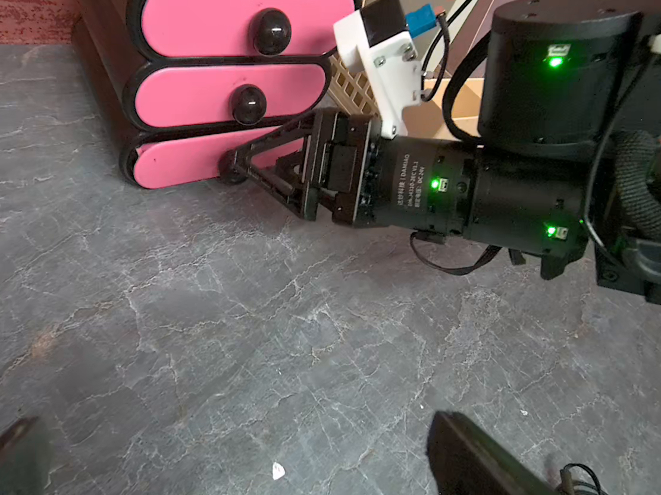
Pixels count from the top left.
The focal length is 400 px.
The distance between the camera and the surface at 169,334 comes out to 28 centimetres.
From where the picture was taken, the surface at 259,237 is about 37 centimetres away.
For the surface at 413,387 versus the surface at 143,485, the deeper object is the surface at 413,387.
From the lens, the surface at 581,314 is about 49 centimetres away.
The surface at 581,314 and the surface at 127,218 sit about 47 centimetres from each other.
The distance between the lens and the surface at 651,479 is 40 centimetres.
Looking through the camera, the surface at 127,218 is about 31 centimetres away.
